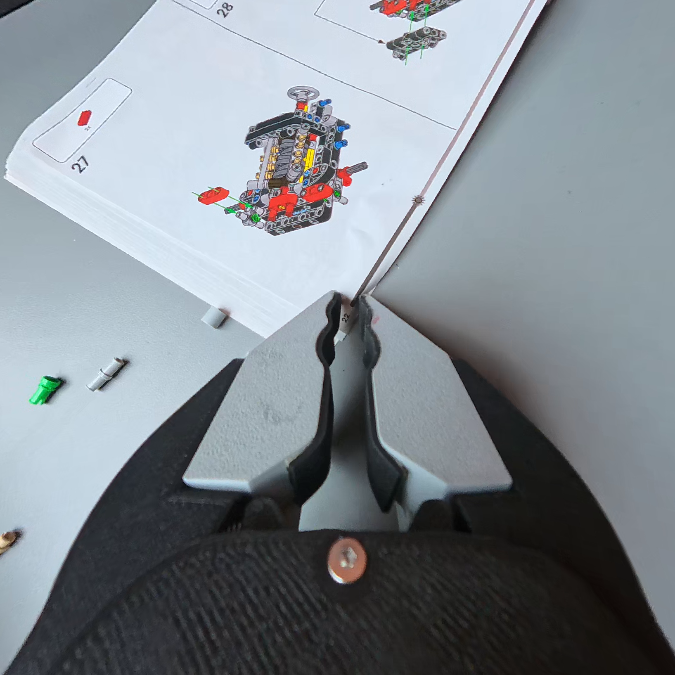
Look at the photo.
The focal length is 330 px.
Q: Camera-to-light grey pin @ (107, 373) range, in centimetres? Number only.
A: 14.8
Q: Camera-to-instruction booklet @ (220, 112) range, in centimetres? Number only.
A: 17.6
Q: Camera-to-spot at pixel (523, 197) range, in centimetres? Number only.
A: 16.2
